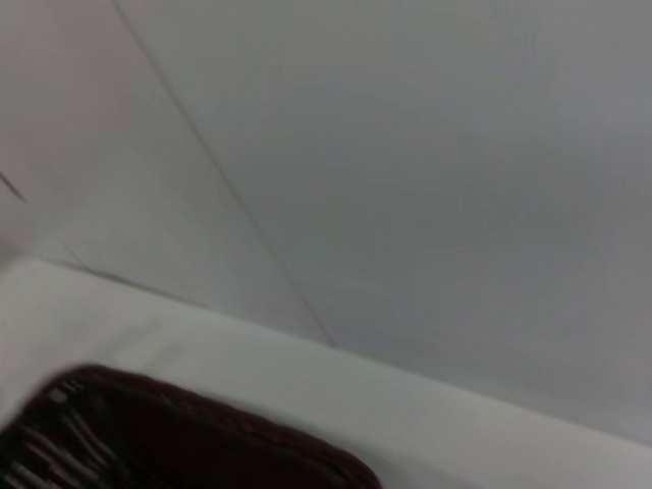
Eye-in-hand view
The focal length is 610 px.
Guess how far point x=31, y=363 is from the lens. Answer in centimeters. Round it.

about 69 cm

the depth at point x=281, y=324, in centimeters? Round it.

about 52 cm

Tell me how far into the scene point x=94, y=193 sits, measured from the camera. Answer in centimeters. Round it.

about 52 cm

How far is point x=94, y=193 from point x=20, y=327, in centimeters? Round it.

about 32 cm

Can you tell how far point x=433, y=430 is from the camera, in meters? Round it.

about 0.43 m

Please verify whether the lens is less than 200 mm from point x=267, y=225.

no

